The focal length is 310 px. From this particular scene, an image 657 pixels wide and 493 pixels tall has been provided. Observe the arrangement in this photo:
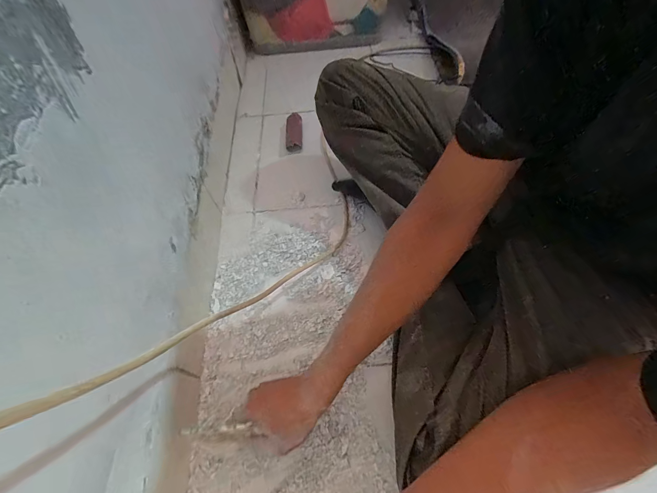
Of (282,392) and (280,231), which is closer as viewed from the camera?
(282,392)

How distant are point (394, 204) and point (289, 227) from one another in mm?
212

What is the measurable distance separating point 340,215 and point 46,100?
43.4 cm

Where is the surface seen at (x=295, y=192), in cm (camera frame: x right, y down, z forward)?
(-6.6, -10.9, 63.5)

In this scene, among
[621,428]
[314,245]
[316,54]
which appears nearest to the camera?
[621,428]

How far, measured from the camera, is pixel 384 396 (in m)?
0.432

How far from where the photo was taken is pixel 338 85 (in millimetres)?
477

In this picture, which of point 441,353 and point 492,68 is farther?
point 441,353

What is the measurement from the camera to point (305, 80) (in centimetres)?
87.6

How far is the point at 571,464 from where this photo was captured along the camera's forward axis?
0.806 ft

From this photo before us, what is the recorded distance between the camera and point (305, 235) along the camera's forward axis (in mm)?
570

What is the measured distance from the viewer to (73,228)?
257 mm

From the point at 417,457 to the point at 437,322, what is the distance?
151 mm

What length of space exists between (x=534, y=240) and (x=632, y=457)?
208 mm

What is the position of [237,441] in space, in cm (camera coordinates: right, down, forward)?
(-10.9, 23.3, 37.3)

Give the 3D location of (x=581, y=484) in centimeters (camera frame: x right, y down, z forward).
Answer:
(19.6, 18.4, 24.2)

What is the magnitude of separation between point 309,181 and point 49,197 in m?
0.464

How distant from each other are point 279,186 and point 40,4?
42.6 centimetres

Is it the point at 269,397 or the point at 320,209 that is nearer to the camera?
the point at 269,397

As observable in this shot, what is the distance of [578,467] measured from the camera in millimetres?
245

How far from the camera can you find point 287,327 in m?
0.483

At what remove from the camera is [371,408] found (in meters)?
0.424

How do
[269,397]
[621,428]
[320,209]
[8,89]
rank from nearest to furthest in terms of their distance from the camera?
1. [8,89]
2. [621,428]
3. [269,397]
4. [320,209]
